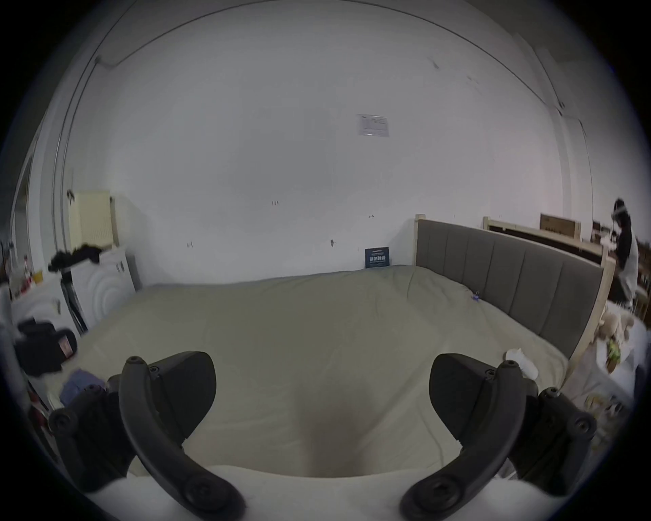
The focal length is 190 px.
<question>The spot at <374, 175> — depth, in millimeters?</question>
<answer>It's roughly 1166 millimeters from the lens.</answer>
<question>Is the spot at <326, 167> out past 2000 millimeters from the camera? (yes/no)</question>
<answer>No</answer>
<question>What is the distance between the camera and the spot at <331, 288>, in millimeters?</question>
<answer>That's 982 millimeters.</answer>
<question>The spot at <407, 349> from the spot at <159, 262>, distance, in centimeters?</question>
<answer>roughly 163.9 centimeters</answer>
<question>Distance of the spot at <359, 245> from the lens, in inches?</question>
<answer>Roughly 50.2 inches.</answer>
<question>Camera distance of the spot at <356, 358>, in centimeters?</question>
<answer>Maybe 49.6 centimeters.</answer>
